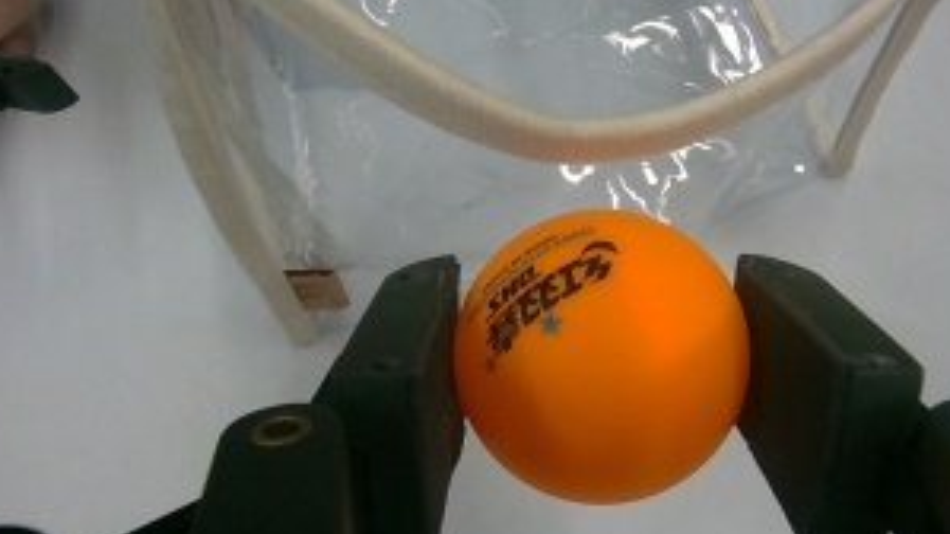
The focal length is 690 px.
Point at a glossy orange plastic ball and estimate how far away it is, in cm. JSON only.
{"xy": [602, 357], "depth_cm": 8.6}
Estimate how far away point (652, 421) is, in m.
0.087
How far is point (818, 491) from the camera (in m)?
0.081
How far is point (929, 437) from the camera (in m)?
0.073
